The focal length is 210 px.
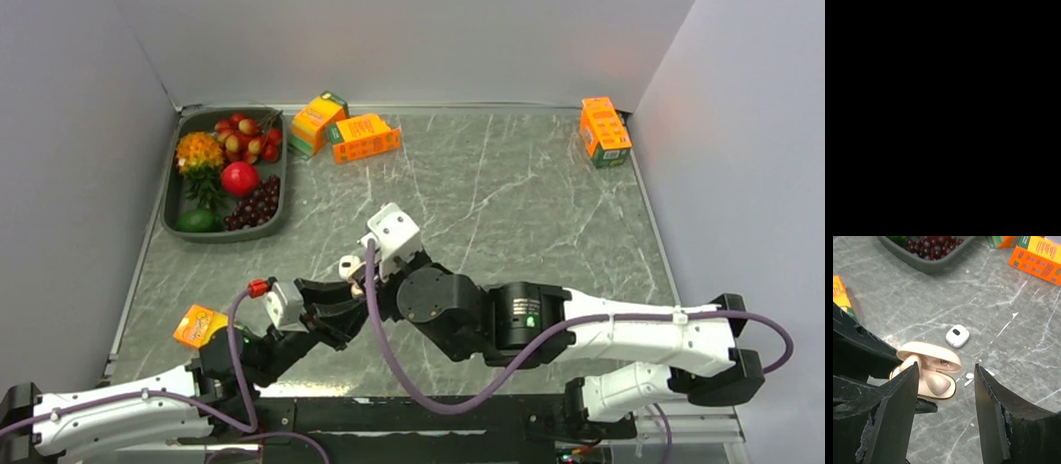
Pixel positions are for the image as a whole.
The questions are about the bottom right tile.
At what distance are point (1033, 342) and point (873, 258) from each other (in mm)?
475

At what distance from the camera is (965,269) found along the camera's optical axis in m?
0.585

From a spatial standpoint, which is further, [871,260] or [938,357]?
[871,260]

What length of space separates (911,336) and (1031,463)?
0.466m

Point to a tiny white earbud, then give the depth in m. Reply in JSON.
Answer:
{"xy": [969, 377], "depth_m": 0.472}

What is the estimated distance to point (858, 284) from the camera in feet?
1.765

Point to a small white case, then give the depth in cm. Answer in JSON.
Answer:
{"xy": [957, 336], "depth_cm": 48.7}

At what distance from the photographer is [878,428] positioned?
0.076 m

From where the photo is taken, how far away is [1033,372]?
0.499m

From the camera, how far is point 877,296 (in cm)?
53.1

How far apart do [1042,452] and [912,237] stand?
64.4cm

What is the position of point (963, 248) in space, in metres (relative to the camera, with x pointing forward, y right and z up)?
(0.543, 0.042, 0.265)

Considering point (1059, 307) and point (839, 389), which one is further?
point (1059, 307)

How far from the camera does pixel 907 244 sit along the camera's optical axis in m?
0.555

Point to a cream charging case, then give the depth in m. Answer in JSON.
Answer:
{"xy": [944, 360], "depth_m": 0.168}

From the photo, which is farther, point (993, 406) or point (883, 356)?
point (883, 356)

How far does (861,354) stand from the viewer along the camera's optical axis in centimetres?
17.7

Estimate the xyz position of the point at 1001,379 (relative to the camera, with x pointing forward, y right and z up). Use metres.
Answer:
(0.486, 0.125, -0.067)

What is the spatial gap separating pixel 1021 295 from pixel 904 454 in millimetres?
552

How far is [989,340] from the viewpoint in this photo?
51.8cm
